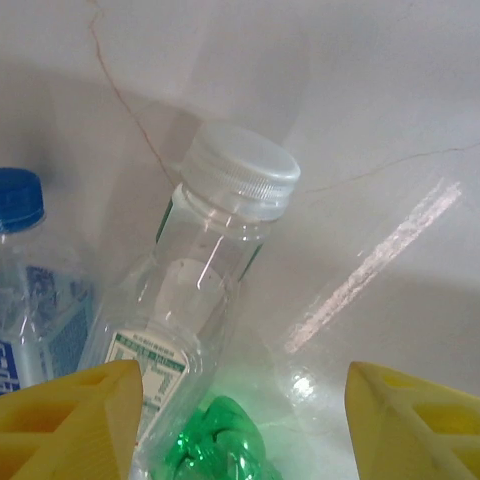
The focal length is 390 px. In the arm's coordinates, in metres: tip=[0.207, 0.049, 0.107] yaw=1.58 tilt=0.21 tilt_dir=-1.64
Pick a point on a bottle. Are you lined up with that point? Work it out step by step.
Bottle: pixel (11, 292)
Spot straight below the gripper: (287, 223)
Offset right in the picture ≈ -0.113 m
Offset up in the picture ≈ -0.023 m
Picture right, in the arm's axes = (cos(yaw), sin(yaw)) = (cos(1.58), sin(1.58)) = (-0.009, 1.000)
Picture up, in the arm's axes = (-sin(yaw), cos(yaw)) = (-1.000, -0.009)
Move = offset right · picture right + offset up · picture up = -0.113 · (-0.009, 1.000) + (-0.023) · (-1.000, -0.009) = (0.024, -0.113) m
New position = tip + move = (0.207, 0.049) + (0.024, -0.113) = (0.231, -0.064) m
Distance to move = √(0.024² + (-0.113)²) = 0.116 m
Lined up (within 0.02 m)? 0.116 ≥ 0.02, so no
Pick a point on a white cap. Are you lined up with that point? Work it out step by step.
White cap: pixel (233, 167)
Spot straight below the gripper: (287, 223)
Offset right in the picture ≈ -0.015 m
Offset up in the picture ≈ 0.037 m
Picture right, in the arm's axes = (cos(yaw), sin(yaw)) = (cos(1.58), sin(1.58)) = (-0.009, 1.000)
Picture up, in the arm's axes = (-sin(yaw), cos(yaw)) = (-1.000, -0.009)
Move = offset right · picture right + offset up · picture up = -0.015 · (-0.009, 1.000) + 0.037 · (-1.000, -0.009) = (-0.037, -0.015) m
New position = tip + move = (0.207, 0.049) + (-0.037, -0.015) = (0.170, 0.034) m
Distance to move = √((-0.037)² + (-0.015)²) = 0.040 m
Lined up (within 0.02 m)? 0.040 ≥ 0.02, so no
